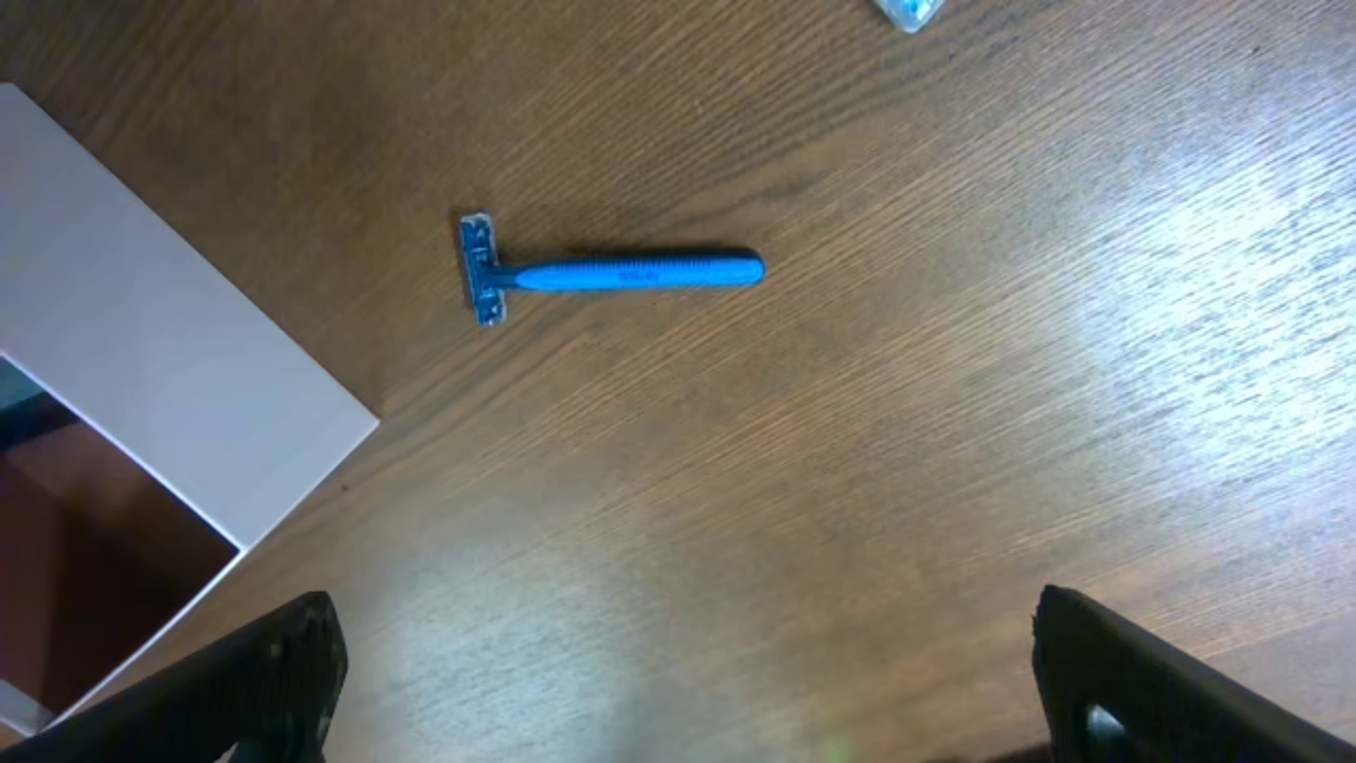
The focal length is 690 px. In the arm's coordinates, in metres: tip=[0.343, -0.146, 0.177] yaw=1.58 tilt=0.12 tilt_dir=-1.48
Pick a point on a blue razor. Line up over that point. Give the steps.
Blue razor: pixel (732, 265)
Going straight down, the gripper lands at: (734, 271)
Error right in the picture ≈ -0.001 m
Error up in the picture ≈ 0.002 m
Picture right, in the arm's axes = (cos(yaw), sin(yaw)) = (cos(1.58), sin(1.58)) = (-0.009, 1.000)
Picture up, in the arm's axes = (-sin(yaw), cos(yaw)) = (-1.000, -0.009)
Move = error right × picture right + error up × picture up = -0.001 × (-0.009, 1.000) + 0.002 × (-1.000, -0.009) = (-0.002, -0.001) m
Target = tip + move = (0.343, -0.146) + (-0.002, -0.001) = (0.341, -0.147) m
Distance to move = √((-0.002)² + (-0.001)²) = 0.002 m
Lined up before moving (within 0.02 m)? 0.002 < 0.02, so yes
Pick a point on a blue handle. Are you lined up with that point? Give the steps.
Blue handle: pixel (670, 272)
Going straight down, the gripper lands at: (734, 271)
Error right in the picture ≈ -0.023 m
Error up in the picture ≈ -0.002 m
Picture right, in the arm's axes = (cos(yaw), sin(yaw)) = (cos(1.58), sin(1.58)) = (-0.009, 1.000)
Picture up, in the arm's axes = (-sin(yaw), cos(yaw)) = (-1.000, -0.009)
Move = error right × picture right + error up × picture up = -0.023 × (-0.009, 1.000) + (-0.002) × (-1.000, -0.009) = (0.002, -0.023) m
Target = tip + move = (0.343, -0.146) + (0.002, -0.023) = (0.345, -0.169) m
Distance to move = √(0.002² + (-0.023)²) = 0.023 m
Lined up (within 0.02 m)? 0.023 ≥ 0.02, so no
